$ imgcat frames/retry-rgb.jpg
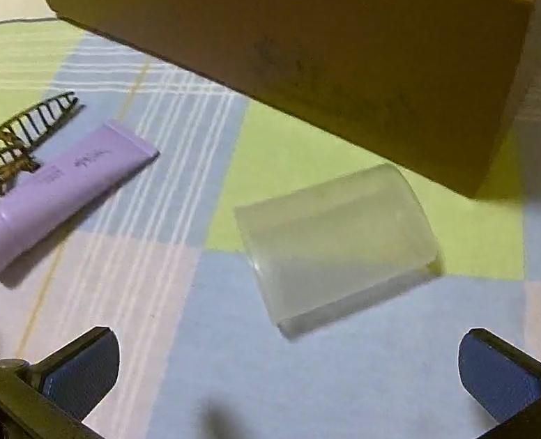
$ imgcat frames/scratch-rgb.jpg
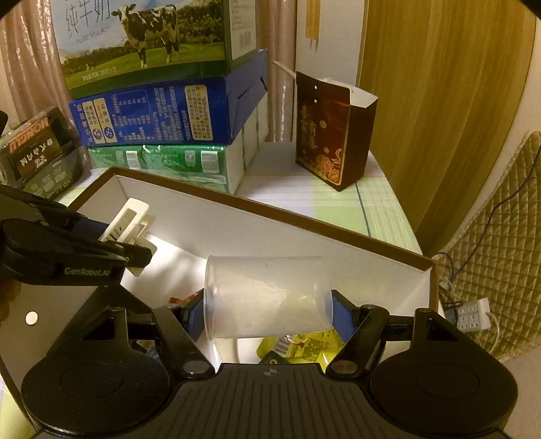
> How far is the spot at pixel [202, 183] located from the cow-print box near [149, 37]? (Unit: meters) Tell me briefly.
Roughly 0.226 m.
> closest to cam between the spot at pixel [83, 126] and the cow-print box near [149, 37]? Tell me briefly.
The cow-print box near [149, 37] is closest.
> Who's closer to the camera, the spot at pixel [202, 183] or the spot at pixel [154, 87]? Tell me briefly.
Looks like the spot at pixel [154, 87].
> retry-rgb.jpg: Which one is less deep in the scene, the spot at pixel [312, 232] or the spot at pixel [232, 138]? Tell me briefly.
The spot at pixel [312, 232] is closest.
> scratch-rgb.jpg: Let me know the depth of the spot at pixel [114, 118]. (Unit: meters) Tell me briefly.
The spot at pixel [114, 118] sits about 0.301 m away.
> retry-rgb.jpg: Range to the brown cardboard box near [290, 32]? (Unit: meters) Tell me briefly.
Its depth is about 0.235 m.
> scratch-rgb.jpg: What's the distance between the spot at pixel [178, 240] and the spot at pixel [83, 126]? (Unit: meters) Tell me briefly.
Somewhere around 0.277 m.
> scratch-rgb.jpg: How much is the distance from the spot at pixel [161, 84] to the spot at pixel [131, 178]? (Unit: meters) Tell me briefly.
I get 0.127 m.
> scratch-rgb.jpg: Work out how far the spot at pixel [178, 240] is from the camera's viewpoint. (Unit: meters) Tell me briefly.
That's 0.316 m.
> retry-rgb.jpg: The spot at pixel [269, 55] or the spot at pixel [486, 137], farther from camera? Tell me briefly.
The spot at pixel [269, 55] is deeper.
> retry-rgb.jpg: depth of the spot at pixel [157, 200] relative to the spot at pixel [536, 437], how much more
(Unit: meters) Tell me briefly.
I'd say 0.214 m.
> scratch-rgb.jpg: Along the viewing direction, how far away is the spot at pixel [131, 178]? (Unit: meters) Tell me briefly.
It's about 0.263 m away.
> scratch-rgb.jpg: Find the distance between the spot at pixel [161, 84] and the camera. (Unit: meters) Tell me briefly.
0.256 m or so.
